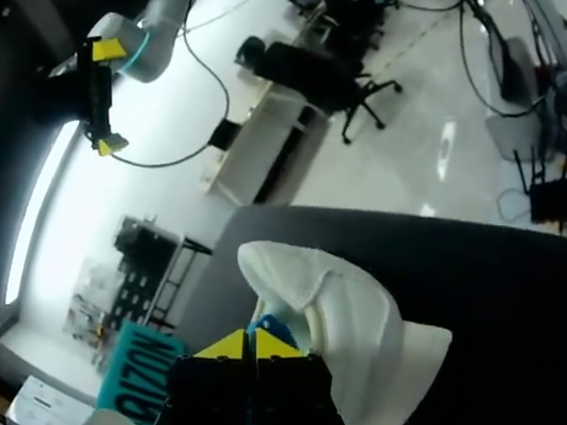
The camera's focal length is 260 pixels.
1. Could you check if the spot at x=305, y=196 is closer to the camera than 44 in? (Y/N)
N.
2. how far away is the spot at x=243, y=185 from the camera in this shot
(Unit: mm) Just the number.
3189
